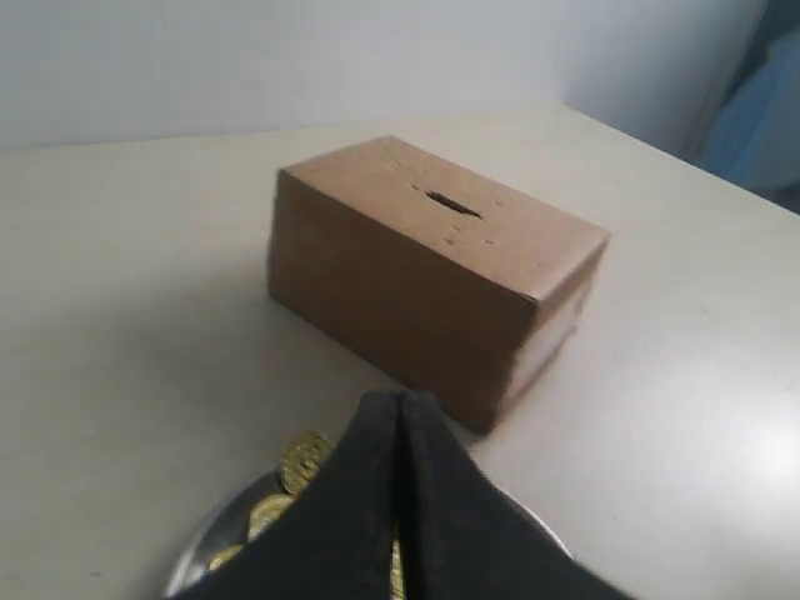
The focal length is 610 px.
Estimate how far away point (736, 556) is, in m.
0.350
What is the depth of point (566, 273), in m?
0.366
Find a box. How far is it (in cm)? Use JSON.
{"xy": [443, 274], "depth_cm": 35.9}
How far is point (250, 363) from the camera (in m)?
0.407
